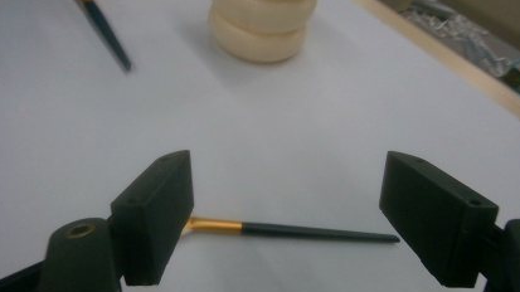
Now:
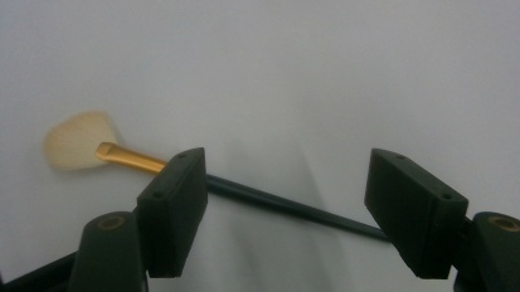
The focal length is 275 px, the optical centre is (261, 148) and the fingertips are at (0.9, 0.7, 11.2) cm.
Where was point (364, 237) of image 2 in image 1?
[370, 243]
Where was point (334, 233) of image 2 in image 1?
[342, 245]
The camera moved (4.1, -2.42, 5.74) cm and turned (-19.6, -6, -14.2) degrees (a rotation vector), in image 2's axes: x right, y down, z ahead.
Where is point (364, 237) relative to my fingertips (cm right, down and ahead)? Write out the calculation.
Same point in image 1: (370, 243)
Lens distortion: small
With the camera's turn undone = (370, 243) rotated by (19.6, 6, 14.2) degrees = (381, 174)
Disparity in y = 174 - 237 = -63 px
Pixels from centre = 174 - 148 = 26 px
Depth = (focal length × move down - pixels from centre × move ahead) / disparity = (275 × (-2.42) - 26 × 5.74) / (-63) = (-665.5 - 149.24) / (-63) = -814.74 / (-63) = 12.9 cm
Right of the camera = (x - centre x) × depth / focal length = (364 - 261) × 12.9 / 275 = 4.8 cm
Down from the camera = (y - centre y) × depth / focal length = (237 - 148) × 12.9 / 275 = 4.2 cm
Offset = (right, down, depth) - fingertips = (4.8, 4.2, 12.9) - (0.9, 0.7, 11.2) = (3.9, 3.5, 1.7) cm
Is that point where the fingertips would close? no
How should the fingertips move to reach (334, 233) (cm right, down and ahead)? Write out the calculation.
Same point in image 1: (342, 245)
Lens distortion: small
With the camera's turn undone = (342, 245) rotated by (19.6, 6, 14.2) degrees = (353, 169)
Disparity in y = 169 - 233 = -64 px
Pixels from centre = 169 - 148 = 21 px
Depth = (focal length × move down - pixels from centre × move ahead) / disparity = (275 × (-2.42) - 21 × 5.74) / (-64) = (-665.5 - 120.54) / (-64) = -786.04 / (-64) = 12.3 cm
Right of the camera = (x - centre x) × depth / focal length = (334 - 261) × 12.3 / 275 = 3.3 cm
Down from the camera = (y - centre y) × depth / focal length = (233 - 148) × 12.3 / 275 = 3.8 cm
Offset = (right, down, depth) - fingertips = (3.3, 3.8, 12.3) - (0.9, 0.7, 11.2) = (2.4, 3.1, 1.1) cm
Is that point where the fingertips would close? no
